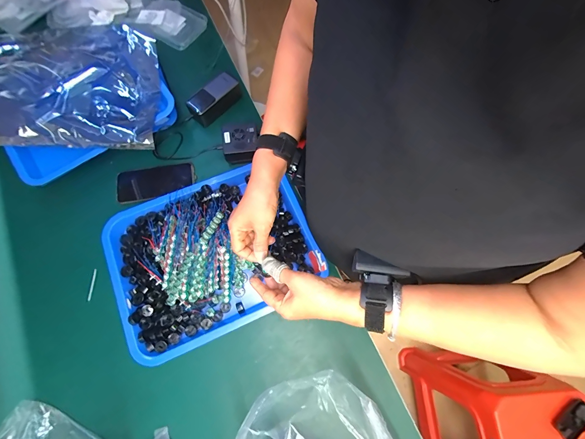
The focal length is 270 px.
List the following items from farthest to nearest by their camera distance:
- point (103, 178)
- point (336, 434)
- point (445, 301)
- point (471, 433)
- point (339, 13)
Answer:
1. point (471, 433)
2. point (103, 178)
3. point (336, 434)
4. point (445, 301)
5. point (339, 13)

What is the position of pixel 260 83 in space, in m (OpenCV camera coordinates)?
(-0.186, -0.790, 1.572)

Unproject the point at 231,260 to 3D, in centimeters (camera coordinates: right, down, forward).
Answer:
(-11.6, 7.9, 51.7)

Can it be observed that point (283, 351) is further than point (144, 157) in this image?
No

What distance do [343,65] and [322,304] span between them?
0.252 metres

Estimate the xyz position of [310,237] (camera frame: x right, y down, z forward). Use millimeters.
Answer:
(37, 36, 538)

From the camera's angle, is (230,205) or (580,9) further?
(230,205)

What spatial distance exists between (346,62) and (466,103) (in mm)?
107

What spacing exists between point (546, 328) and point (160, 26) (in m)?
0.948

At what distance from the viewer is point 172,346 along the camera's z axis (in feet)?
1.575

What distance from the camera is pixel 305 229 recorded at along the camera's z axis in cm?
54.2

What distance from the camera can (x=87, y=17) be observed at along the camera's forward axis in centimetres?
67.2

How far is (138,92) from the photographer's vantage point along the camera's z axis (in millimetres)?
580

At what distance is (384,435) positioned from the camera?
0.360 metres

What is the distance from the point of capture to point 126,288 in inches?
20.24

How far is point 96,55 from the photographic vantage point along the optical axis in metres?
0.568

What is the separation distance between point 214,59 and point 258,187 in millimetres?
541

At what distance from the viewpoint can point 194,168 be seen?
2.028ft

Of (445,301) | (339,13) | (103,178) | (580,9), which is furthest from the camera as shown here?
(103,178)

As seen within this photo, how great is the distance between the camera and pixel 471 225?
194 mm

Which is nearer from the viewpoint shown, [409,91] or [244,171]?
[409,91]

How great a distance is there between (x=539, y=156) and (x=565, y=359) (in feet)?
0.637

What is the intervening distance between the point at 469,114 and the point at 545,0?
0.058 m
